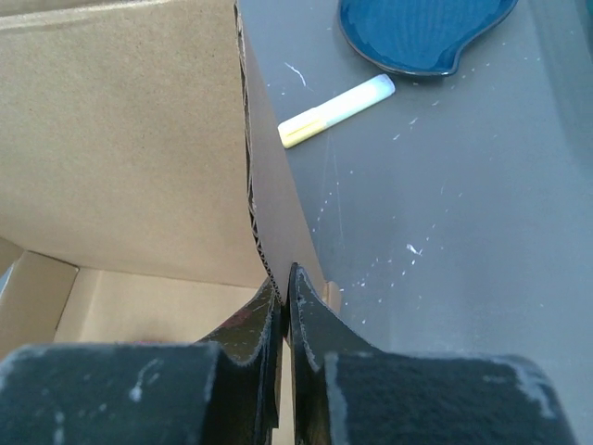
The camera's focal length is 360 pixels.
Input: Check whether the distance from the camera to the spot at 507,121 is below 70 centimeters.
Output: yep
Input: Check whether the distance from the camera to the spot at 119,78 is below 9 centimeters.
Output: nope
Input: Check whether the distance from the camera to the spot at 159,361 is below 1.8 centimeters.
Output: nope
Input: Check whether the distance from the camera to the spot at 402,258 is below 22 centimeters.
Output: nope
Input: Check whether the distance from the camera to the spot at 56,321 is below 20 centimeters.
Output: nope
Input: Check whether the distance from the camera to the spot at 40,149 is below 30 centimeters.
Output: yep
